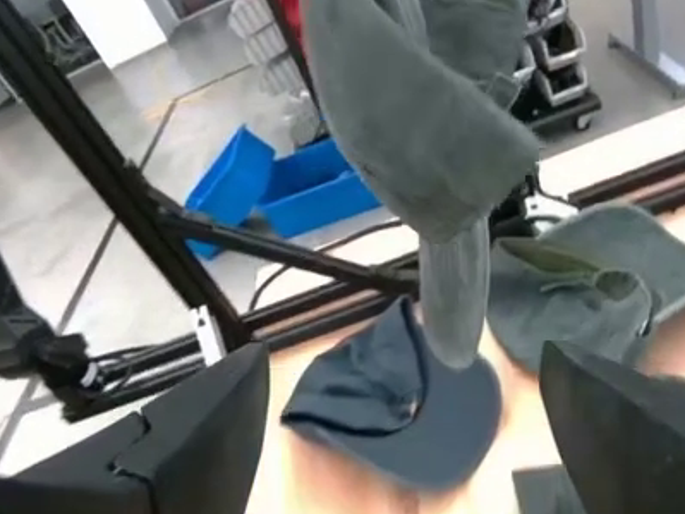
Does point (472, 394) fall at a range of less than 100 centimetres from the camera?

yep

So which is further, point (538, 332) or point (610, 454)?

point (538, 332)

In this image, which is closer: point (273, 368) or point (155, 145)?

point (273, 368)

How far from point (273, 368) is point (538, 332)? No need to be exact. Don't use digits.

thirty-two centimetres

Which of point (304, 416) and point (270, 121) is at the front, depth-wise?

point (304, 416)

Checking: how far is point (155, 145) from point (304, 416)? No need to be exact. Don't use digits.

four hundred fourteen centimetres

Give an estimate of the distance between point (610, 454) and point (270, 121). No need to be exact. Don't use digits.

three hundred seventy-five centimetres

